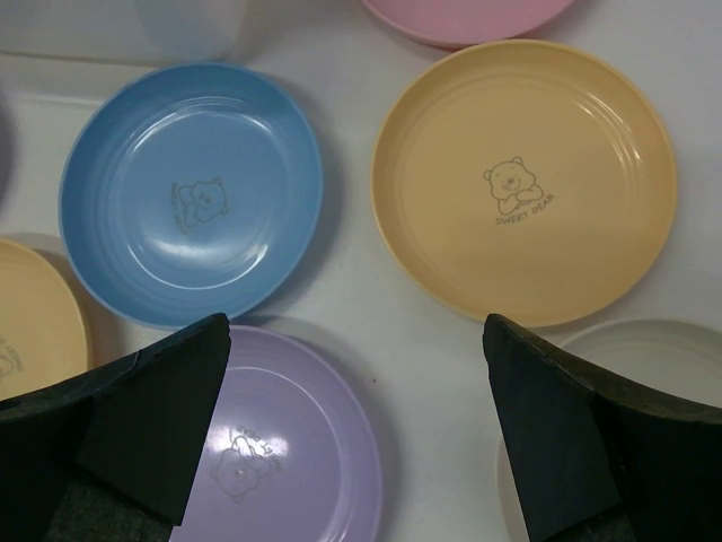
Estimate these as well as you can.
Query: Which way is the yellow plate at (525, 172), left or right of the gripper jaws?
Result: right
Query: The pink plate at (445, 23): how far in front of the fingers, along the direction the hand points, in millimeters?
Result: 281 millimeters
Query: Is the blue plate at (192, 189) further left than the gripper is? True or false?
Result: true
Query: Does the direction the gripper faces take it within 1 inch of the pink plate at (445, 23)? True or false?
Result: false
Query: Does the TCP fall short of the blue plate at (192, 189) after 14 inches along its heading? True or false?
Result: false
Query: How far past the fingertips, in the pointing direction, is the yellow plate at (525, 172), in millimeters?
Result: 173 millimeters
